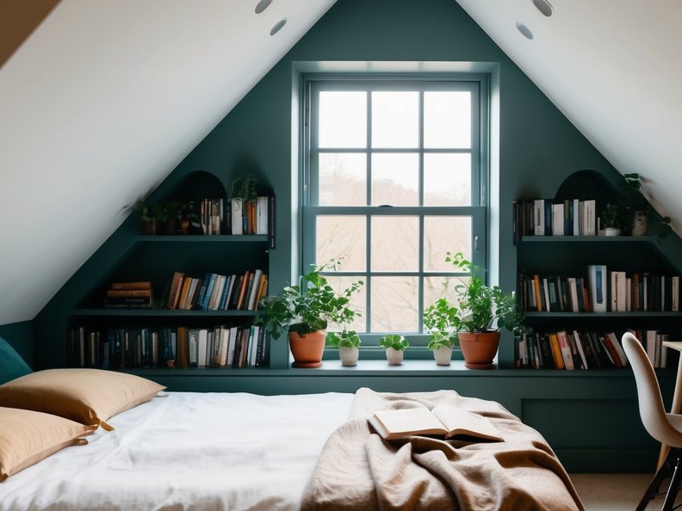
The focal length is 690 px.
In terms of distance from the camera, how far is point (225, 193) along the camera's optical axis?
14.5ft

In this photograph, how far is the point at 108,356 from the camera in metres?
4.17

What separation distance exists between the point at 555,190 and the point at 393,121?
3.80 feet

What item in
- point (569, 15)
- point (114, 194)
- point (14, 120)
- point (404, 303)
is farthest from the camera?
point (404, 303)

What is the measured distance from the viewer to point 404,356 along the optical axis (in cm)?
437

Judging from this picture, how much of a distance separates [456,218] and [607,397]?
4.69 ft

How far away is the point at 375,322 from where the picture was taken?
4464 millimetres

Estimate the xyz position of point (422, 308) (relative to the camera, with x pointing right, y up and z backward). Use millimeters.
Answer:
(525, -340, -4420)

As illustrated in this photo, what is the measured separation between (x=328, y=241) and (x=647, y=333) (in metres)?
2.05

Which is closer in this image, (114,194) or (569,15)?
(569,15)

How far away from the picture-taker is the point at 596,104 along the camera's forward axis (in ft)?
11.7

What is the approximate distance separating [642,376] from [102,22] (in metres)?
2.45

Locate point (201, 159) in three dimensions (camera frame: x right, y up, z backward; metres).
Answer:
(-0.82, 0.57, -4.23)

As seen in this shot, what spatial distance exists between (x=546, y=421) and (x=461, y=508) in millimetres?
2245

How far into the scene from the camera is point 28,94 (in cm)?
241

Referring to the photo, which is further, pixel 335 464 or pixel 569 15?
pixel 569 15

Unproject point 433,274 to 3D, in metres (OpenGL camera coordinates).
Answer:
(0.60, -0.12, -4.40)

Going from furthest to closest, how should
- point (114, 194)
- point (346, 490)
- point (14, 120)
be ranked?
point (114, 194)
point (14, 120)
point (346, 490)

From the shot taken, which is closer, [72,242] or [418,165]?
[72,242]

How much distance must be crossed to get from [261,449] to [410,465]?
1.88 ft

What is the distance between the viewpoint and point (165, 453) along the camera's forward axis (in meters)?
2.48

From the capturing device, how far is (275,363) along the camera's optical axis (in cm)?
406

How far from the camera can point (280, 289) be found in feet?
13.5
